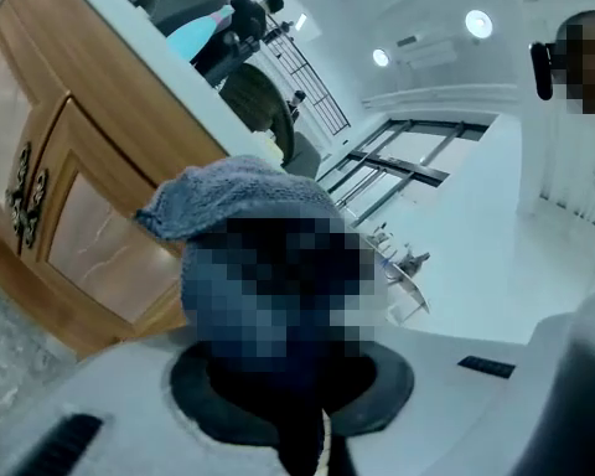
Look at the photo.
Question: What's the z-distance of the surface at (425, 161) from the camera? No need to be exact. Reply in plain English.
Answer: About 3.3 meters from the camera.

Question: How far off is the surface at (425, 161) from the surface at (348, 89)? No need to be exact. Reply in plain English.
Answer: Around 3.7 meters, point to point.

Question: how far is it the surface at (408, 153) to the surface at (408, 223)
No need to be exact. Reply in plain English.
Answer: That's roughly 2.4 meters.

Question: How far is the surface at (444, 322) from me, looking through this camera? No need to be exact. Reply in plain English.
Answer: 1.6 meters from the camera.

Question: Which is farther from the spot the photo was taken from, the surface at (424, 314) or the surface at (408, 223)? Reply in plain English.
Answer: The surface at (408, 223) is the farther one.

